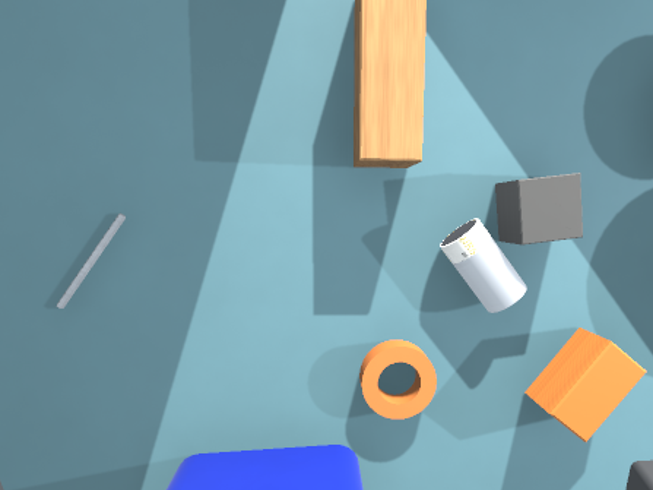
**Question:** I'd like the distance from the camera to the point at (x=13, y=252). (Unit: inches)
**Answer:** 13.9 in from the camera.

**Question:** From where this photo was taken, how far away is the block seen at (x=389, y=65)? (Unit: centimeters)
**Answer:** About 29.8 cm.

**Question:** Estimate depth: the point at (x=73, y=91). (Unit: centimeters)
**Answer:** Estimated at 34.6 cm.

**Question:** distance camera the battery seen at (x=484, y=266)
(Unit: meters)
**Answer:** The battery seen at (x=484, y=266) sits about 0.324 m away.

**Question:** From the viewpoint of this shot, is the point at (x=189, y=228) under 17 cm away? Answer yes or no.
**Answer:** no

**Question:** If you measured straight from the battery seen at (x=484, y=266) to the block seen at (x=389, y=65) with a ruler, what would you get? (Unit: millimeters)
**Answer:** approx 144 mm

